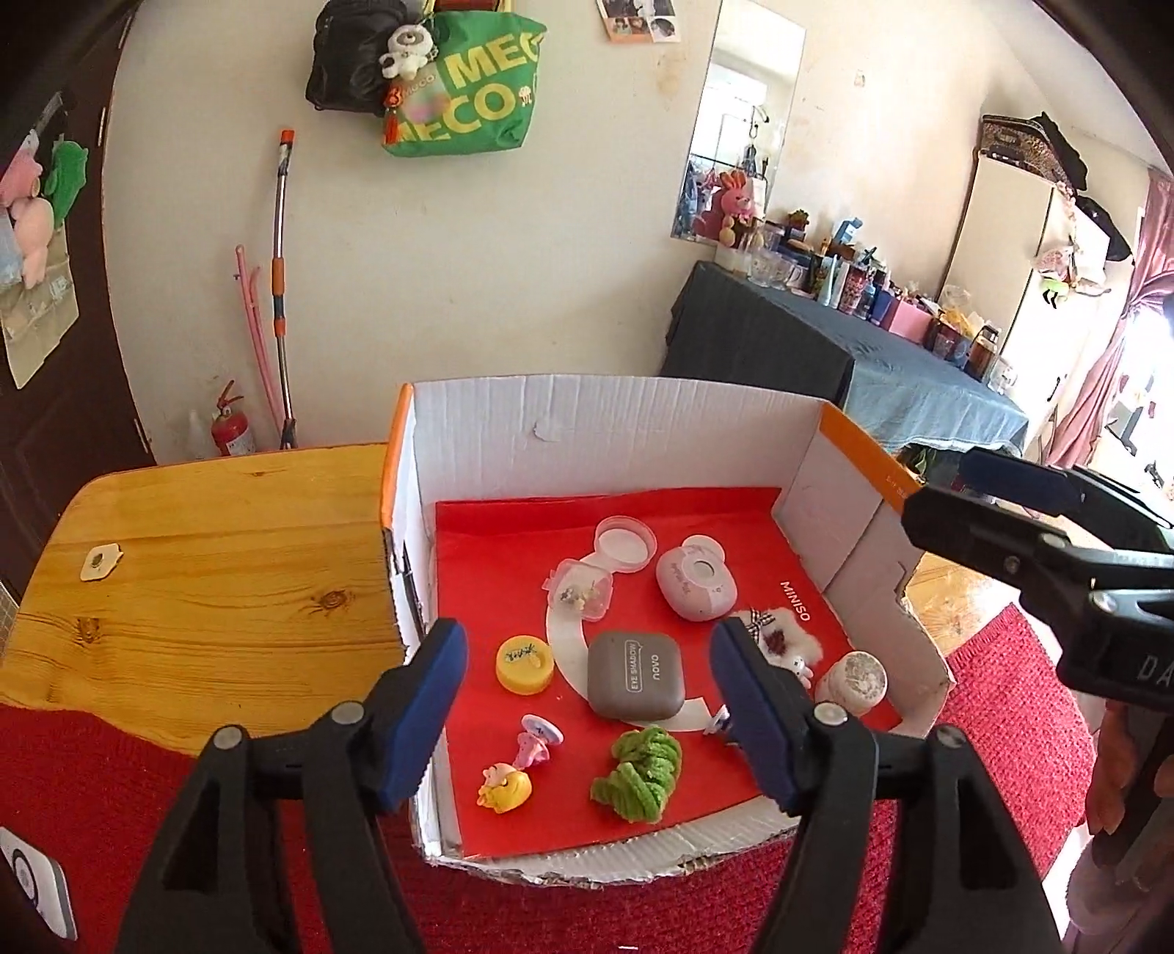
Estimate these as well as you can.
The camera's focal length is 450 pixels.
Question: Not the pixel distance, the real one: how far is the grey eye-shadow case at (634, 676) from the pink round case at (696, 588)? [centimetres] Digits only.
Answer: 7.4

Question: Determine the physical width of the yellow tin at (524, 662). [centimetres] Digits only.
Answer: 3.1

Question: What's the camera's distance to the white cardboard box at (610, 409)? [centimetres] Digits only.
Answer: 27.9

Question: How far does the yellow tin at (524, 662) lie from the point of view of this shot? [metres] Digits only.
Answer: 0.218

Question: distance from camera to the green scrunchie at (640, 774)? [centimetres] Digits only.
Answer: 16.9

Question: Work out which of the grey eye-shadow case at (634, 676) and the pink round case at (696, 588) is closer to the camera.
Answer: grey eye-shadow case

